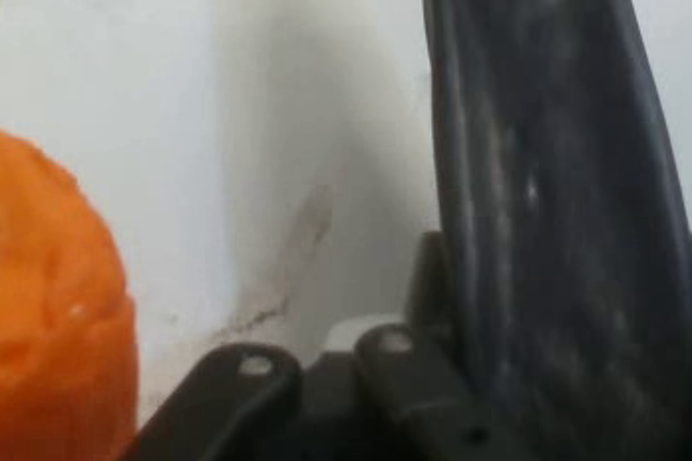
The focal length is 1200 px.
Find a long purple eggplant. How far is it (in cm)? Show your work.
Location: (559, 189)
Edge pixels: (434, 111), (651, 83)
Span in the image = √((651 − 434)² + (111 − 83)²) = 219 px
Actual span ≈ 2.9 cm
Distance from the camera = focal length × actual span ÷ span in the image = 1200 × 2.9 ÷ 219 = 15.9 cm
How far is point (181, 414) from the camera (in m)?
0.127
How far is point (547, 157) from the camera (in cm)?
15.9
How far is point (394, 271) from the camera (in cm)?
24.2
